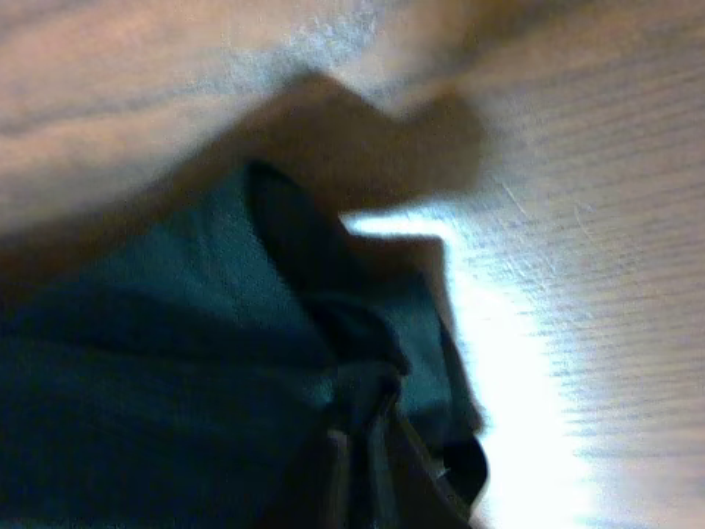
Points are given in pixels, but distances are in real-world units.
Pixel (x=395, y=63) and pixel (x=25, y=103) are 116 mm apart.
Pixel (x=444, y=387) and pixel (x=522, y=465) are 70 mm apart.
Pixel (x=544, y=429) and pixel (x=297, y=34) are 176 mm apart.
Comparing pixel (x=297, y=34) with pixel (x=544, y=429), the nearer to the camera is pixel (x=297, y=34).
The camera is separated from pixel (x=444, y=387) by 179 mm.
